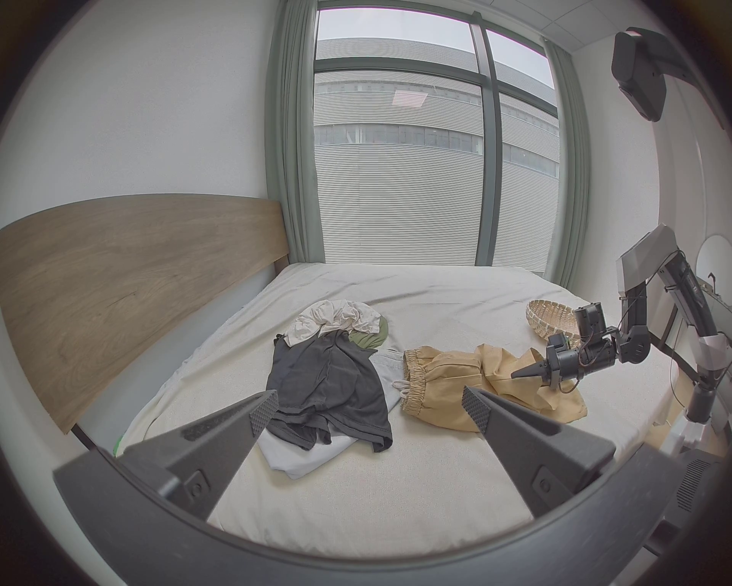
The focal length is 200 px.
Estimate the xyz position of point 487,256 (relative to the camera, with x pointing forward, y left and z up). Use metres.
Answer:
(1.484, -1.016, 0.312)

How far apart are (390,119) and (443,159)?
1.645 ft

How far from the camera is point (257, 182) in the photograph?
1.056m

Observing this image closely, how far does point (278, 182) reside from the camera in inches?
46.94

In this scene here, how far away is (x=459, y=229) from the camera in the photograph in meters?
1.504

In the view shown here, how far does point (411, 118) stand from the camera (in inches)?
46.01

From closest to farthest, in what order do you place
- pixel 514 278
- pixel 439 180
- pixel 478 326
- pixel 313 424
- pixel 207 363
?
pixel 313 424 < pixel 207 363 < pixel 478 326 < pixel 514 278 < pixel 439 180

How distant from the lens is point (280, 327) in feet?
2.094

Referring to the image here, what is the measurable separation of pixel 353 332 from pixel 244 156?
3.694 ft

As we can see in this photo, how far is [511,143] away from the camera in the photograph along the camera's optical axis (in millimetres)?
1136

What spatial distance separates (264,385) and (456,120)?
6.541 ft

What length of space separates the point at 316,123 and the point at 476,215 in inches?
57.64

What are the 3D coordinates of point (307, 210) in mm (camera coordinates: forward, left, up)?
(1272, 399, 568)

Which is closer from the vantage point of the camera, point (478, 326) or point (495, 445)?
point (495, 445)

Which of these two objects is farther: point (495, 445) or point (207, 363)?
point (207, 363)

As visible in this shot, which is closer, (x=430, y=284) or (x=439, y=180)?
(x=430, y=284)

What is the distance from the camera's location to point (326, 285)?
101.7cm

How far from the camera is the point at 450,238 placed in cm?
152.4

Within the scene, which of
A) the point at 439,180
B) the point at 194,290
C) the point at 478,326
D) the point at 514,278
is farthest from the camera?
the point at 439,180

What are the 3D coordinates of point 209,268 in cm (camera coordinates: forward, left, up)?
(61.0, 57.2, 9.2)

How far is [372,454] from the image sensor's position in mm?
284

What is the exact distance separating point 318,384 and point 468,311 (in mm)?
652

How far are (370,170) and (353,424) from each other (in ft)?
4.982
